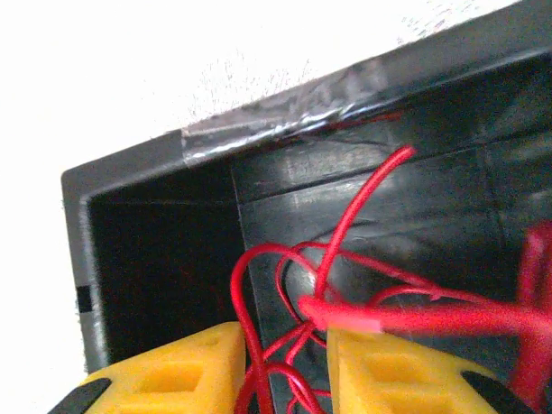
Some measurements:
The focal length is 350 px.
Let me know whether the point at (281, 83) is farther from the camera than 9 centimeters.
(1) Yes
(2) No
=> (1)
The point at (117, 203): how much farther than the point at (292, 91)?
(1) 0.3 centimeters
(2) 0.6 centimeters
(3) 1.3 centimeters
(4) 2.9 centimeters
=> (4)
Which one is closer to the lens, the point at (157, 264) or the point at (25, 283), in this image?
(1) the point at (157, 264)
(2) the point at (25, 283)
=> (1)
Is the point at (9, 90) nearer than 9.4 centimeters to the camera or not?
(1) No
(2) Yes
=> (1)
